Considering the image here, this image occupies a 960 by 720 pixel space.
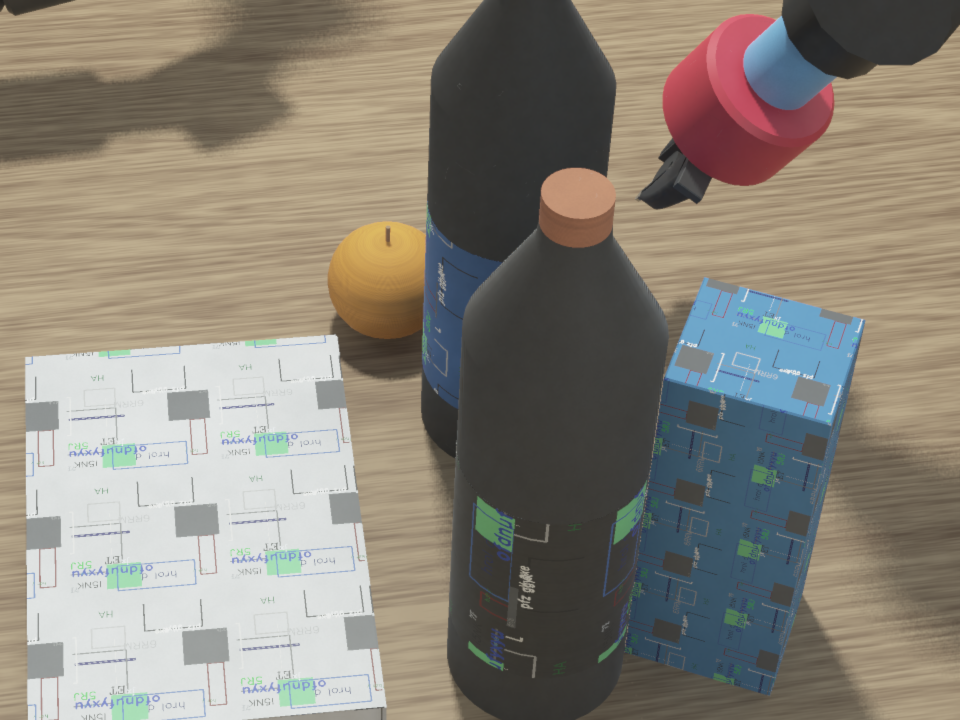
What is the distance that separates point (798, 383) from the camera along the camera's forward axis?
1009 mm

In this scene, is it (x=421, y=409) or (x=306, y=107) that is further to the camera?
(x=306, y=107)

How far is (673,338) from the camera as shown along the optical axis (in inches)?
51.43

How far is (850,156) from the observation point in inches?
55.84

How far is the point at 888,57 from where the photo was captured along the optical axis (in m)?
1.076

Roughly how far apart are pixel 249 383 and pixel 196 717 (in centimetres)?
21.5

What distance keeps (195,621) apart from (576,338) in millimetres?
292

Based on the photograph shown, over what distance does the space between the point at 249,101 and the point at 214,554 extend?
37.4 cm

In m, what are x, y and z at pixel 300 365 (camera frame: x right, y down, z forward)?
(-0.097, 0.003, 1.251)

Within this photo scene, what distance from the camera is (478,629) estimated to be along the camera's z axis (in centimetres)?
108.7

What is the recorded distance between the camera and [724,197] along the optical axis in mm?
1388

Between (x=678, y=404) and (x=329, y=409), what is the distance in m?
0.271

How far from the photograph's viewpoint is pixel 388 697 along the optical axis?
113.2 centimetres

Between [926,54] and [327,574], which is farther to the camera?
[327,574]

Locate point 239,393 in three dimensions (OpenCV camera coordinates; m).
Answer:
(-0.128, 0.018, 1.235)

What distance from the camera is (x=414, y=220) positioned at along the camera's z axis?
4.476 ft

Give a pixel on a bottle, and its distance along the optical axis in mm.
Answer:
[553, 461], 980 mm

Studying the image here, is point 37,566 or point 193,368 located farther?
point 193,368
